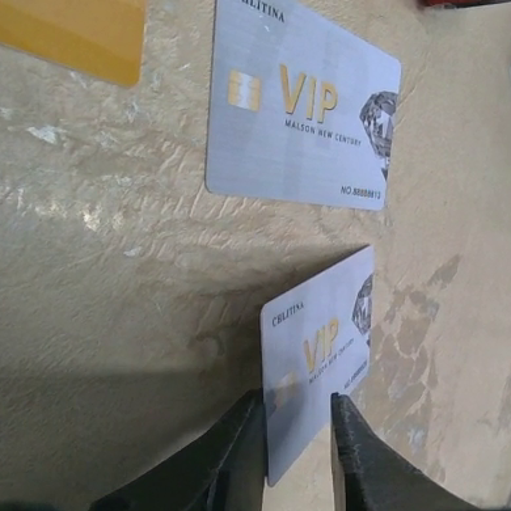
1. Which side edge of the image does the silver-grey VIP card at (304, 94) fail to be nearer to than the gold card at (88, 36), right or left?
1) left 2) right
1)
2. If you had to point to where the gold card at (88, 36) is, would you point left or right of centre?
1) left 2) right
1)
